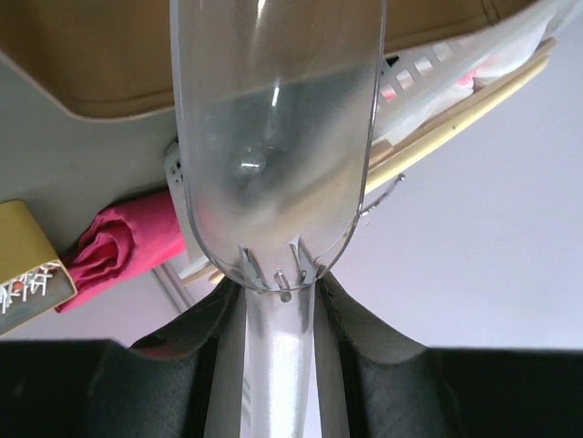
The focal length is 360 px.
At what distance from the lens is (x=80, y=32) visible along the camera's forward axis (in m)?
0.121

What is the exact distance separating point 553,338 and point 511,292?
6.8cm

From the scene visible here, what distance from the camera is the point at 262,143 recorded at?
0.416ft

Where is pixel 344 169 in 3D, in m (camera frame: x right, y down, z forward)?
(0.020, -0.019, 0.132)

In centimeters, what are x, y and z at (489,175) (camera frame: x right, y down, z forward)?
(22.3, -5.2, 39.8)

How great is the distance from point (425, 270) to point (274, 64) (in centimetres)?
40.6

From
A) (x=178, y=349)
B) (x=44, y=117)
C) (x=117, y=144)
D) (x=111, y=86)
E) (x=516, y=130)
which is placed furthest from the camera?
(x=516, y=130)

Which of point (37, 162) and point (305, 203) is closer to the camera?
point (305, 203)

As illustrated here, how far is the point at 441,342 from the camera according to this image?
478 mm

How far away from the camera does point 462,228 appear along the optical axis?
427 mm

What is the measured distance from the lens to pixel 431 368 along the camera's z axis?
0.112 feet

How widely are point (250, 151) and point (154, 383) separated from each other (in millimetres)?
92

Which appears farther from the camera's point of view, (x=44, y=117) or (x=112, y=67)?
(x=44, y=117)

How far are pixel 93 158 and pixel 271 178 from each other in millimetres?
193

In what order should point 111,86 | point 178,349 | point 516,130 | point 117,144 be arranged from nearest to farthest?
point 178,349, point 111,86, point 117,144, point 516,130

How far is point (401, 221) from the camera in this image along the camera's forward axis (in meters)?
0.464

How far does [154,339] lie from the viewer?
0.073m

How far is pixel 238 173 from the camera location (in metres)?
0.125

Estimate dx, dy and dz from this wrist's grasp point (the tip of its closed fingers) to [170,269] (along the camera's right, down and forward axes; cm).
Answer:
(-24.0, 7.6, 57.0)

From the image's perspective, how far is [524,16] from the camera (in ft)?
0.488

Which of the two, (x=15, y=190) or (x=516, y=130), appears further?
(x=516, y=130)

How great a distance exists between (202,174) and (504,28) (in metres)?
0.144

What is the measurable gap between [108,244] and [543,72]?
482 mm

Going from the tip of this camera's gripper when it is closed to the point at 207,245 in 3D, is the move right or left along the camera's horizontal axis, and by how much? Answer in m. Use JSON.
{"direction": "left", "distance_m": 0.025}

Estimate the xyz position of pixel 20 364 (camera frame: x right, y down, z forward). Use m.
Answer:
(-0.025, 0.013, 0.033)

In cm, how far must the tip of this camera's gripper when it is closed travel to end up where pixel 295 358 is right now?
3.7

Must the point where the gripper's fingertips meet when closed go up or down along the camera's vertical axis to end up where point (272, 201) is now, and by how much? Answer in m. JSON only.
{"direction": "up", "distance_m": 0.027}
